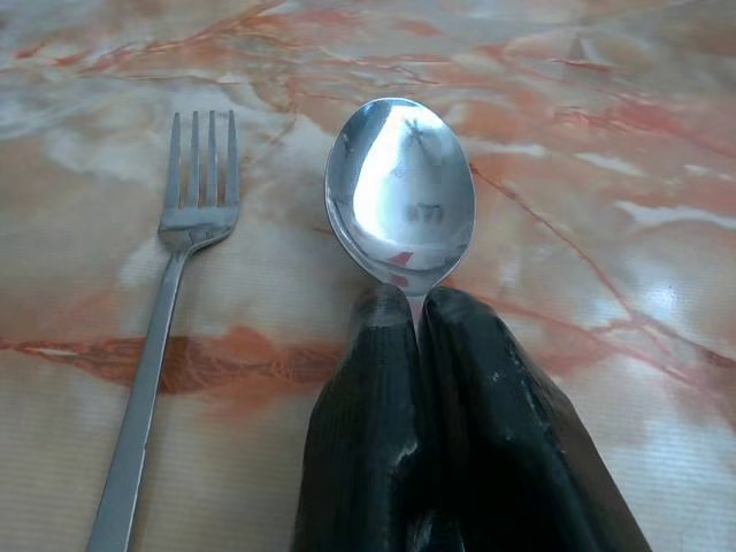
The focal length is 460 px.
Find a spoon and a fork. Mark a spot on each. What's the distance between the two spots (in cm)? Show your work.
Spoon: at (401, 190), depth ≈ 12.9 cm
Fork: at (198, 212), depth ≈ 14.3 cm
Offset across the image ≈ 6.2 cm
Depth offset = 14.3 − 12.9 = 1.4 cm
Distance = √(offset across the image² + depth offset²) = √(6.2² + 1.4²) = 6.4 cm
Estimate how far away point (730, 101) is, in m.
0.199
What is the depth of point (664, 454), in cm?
9.6
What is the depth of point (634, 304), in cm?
12.3
